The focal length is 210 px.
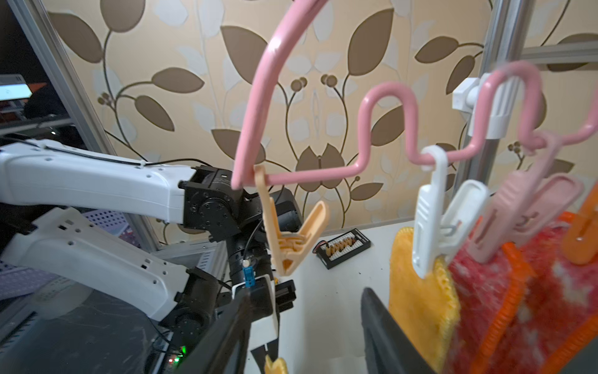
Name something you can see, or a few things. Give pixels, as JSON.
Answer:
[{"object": "white clip", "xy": [433, 210]}, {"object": "red-and-white insoles", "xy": [485, 291]}, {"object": "beige clip", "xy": [287, 233]}, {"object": "clipped orange-yellow insole", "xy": [420, 317]}]

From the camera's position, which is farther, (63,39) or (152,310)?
(63,39)

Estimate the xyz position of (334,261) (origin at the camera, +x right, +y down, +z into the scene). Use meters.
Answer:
(0.081, 0.190, 0.544)

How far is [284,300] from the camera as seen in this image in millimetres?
283

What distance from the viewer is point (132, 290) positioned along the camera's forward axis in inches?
12.24

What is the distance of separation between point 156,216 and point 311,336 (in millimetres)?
343

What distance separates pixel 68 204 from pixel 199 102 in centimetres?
35.0

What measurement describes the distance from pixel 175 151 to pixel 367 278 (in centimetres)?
59.1

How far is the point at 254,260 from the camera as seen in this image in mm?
288

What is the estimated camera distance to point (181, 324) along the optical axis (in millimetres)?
339

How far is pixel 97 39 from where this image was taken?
18.26 inches

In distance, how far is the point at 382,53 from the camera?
53.0 centimetres

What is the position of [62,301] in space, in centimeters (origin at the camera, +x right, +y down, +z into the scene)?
(-59.1, 27.0, 51.3)

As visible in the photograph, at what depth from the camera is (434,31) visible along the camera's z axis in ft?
1.72

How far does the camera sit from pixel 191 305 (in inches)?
13.37

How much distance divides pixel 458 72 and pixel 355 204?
44.6 cm

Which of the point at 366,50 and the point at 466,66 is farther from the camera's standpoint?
the point at 466,66

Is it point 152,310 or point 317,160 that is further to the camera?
point 317,160
